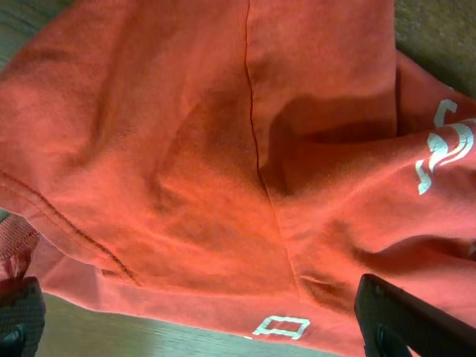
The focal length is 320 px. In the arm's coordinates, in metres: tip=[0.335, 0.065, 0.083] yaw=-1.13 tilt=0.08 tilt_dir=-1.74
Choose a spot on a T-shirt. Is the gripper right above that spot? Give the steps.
T-shirt: at (231, 160)
Spot straight below the gripper: (191, 180)
Gap right in the picture ≈ 0.019 m
Gap up in the picture ≈ 0.009 m
Picture right, in the arm's axes = (cos(yaw), sin(yaw)) = (cos(-1.13), sin(-1.13)) = (0.427, -0.904)
Picture up, in the arm's axes = (-sin(yaw), cos(yaw)) = (0.904, 0.427)
Move = gap right · picture right + gap up · picture up = 0.019 · (0.427, -0.904) + 0.009 · (0.904, 0.427) = (0.016, -0.013) m
New position = tip + move = (0.335, 0.065) + (0.016, -0.013) = (0.351, 0.052) m
Distance to move = √(0.016² + (-0.013)²) = 0.021 m
Lined up (within 0.02 m)? 0.021 ≥ 0.02, so no
